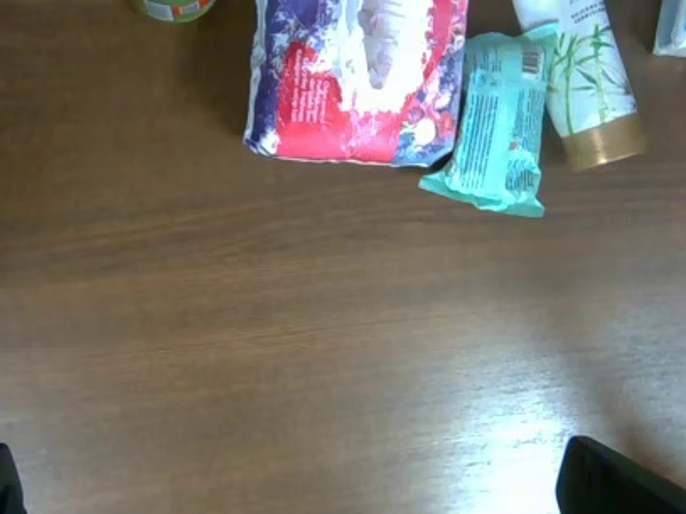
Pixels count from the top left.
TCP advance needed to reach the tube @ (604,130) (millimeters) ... 293
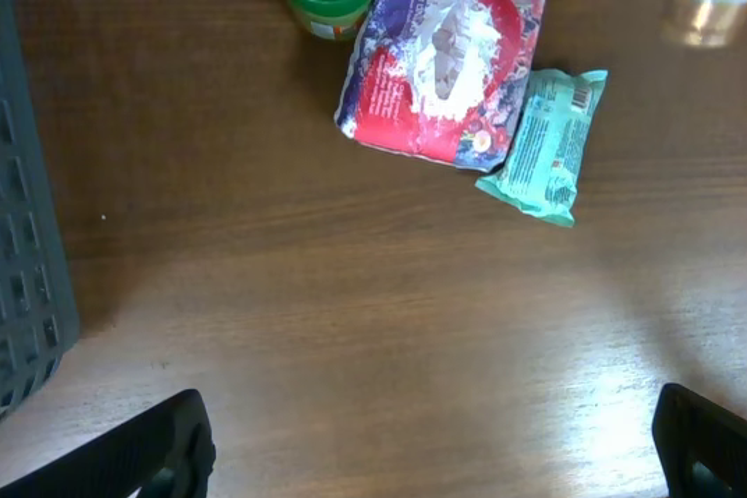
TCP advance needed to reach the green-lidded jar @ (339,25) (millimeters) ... 276
